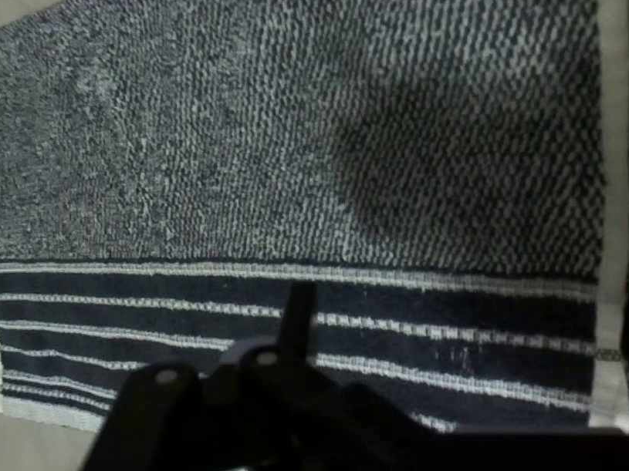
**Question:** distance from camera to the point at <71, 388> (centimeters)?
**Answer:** around 37.4 cm

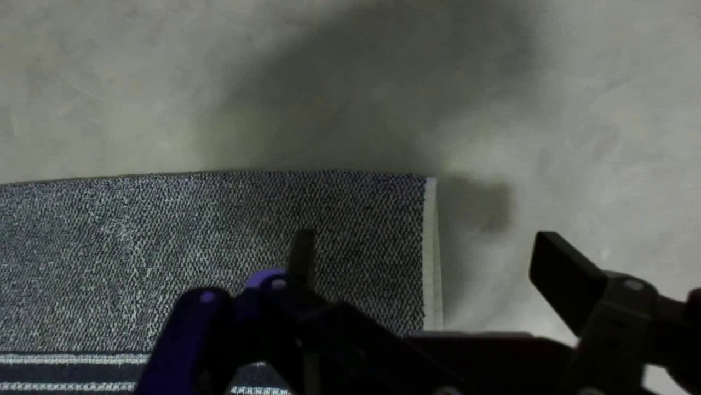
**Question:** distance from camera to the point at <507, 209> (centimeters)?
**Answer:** around 29.1 cm

